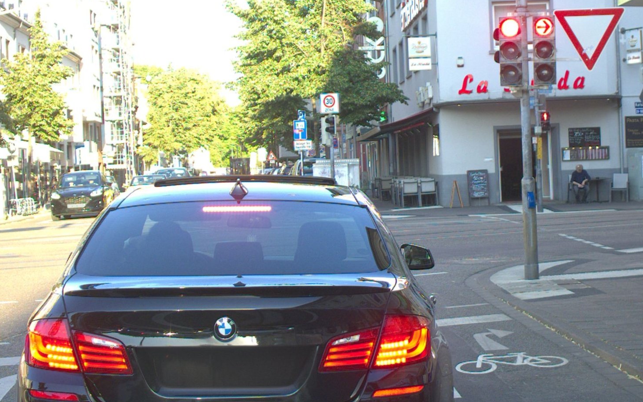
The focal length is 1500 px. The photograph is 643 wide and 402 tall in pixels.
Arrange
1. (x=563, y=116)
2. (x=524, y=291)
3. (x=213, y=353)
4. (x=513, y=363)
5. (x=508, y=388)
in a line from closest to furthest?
(x=213, y=353)
(x=508, y=388)
(x=513, y=363)
(x=524, y=291)
(x=563, y=116)

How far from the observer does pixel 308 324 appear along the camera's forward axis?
560cm

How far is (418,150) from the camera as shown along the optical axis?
198 ft

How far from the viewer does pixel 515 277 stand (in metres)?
18.6

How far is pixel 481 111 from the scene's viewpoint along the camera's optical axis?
153 ft

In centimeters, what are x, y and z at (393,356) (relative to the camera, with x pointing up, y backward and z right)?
(-58, -567, 27)

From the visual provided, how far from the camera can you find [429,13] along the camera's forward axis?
52.5m

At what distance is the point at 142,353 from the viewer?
5.41 meters

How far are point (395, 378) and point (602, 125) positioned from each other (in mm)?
42126

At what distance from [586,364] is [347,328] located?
5518mm

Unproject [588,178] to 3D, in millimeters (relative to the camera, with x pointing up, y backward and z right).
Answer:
(699, -46166, 8215)

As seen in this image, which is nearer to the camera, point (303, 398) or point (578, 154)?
point (303, 398)

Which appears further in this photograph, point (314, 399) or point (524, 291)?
point (524, 291)

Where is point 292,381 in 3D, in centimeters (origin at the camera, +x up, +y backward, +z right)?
(-68, -569, -11)

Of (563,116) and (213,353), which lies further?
(563,116)

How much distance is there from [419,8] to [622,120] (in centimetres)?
1138

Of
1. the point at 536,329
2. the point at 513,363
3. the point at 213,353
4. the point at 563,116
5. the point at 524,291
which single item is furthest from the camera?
the point at 563,116

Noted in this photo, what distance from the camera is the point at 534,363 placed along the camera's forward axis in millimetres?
11028

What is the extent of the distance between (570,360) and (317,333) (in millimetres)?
5605

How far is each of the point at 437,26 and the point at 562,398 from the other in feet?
139

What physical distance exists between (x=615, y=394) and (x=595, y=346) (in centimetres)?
215

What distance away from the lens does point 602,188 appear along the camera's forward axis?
46.4 m

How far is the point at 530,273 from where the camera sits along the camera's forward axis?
62.9ft
